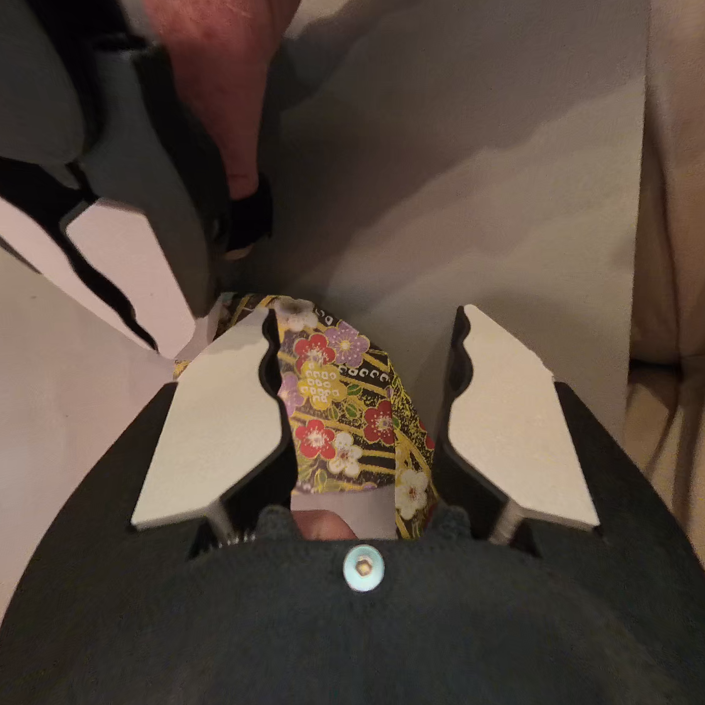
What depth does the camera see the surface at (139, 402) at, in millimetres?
about 177 millimetres
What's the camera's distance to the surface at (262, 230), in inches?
about 5 inches
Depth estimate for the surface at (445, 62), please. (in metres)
about 0.13 metres
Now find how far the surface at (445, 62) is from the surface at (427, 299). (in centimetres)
about 10 centimetres
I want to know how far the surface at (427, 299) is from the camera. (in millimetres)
about 144 millimetres
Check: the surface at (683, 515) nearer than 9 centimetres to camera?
no
